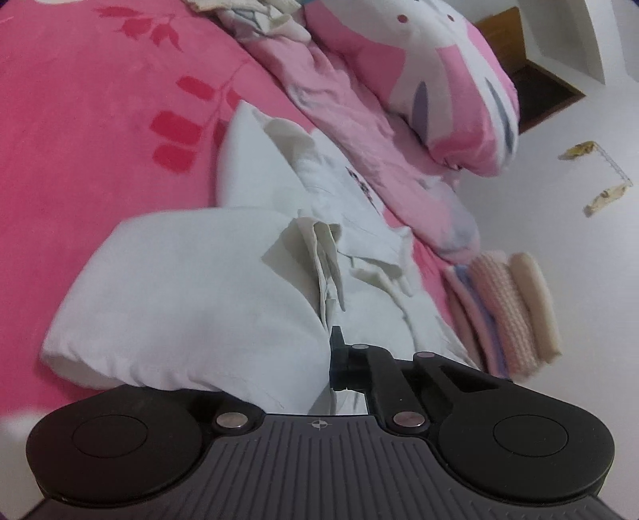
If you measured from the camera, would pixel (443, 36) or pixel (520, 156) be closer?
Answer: pixel (443, 36)
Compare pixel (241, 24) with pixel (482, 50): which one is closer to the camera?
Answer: pixel (241, 24)
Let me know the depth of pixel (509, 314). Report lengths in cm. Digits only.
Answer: 50.3
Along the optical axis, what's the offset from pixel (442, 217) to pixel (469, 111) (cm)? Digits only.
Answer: -15.2
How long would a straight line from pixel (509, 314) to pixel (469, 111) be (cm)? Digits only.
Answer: 44.3
